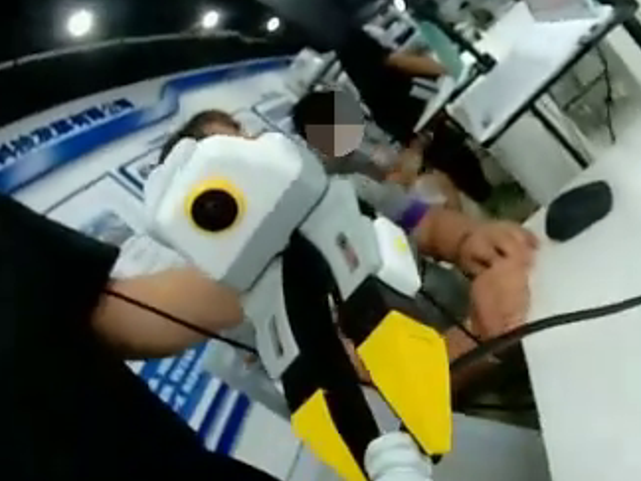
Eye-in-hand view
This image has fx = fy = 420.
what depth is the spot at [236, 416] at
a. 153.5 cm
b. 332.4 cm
a.
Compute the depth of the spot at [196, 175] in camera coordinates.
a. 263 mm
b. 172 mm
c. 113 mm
b.
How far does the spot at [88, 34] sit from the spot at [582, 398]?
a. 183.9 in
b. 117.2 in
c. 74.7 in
b.
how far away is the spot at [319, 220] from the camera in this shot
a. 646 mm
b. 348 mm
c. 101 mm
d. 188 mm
d.
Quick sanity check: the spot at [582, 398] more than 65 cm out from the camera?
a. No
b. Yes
a.
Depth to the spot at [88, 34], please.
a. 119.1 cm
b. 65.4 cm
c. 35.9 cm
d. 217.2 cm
d.
